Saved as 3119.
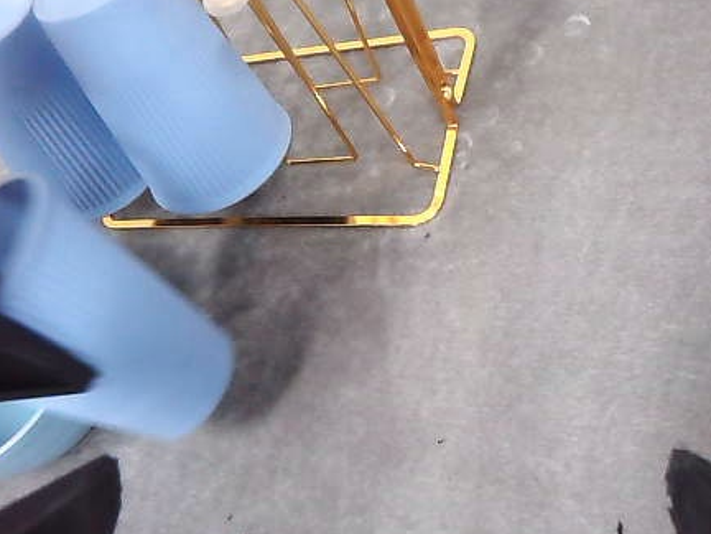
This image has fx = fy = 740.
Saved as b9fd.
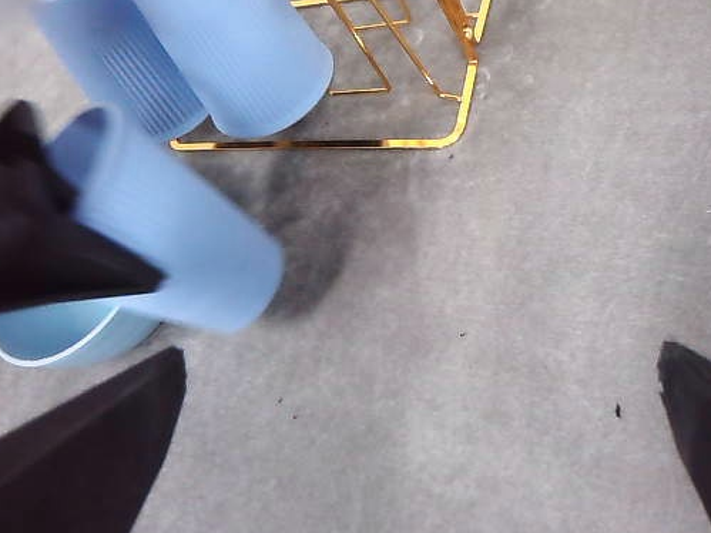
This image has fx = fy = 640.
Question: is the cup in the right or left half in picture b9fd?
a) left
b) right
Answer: a

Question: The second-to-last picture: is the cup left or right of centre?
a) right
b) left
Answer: b

